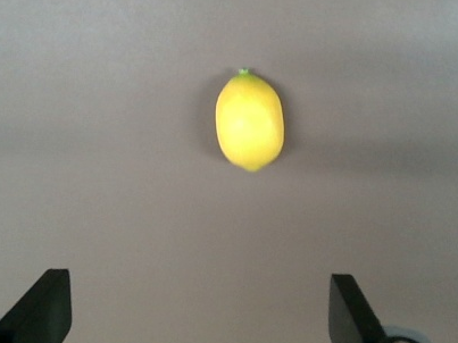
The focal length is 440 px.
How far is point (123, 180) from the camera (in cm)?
45.7
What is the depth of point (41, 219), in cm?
46.8
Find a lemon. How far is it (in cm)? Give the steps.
Pixel: (250, 120)
Opposite edges: (250, 72), (250, 170)
Span in pixels = 170 - 72 = 98 px
True span ≈ 9.1 cm
Depth = focal length · true span / span in pixels = 440 · 9.1 / 98 = 40.9 cm
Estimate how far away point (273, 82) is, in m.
0.434
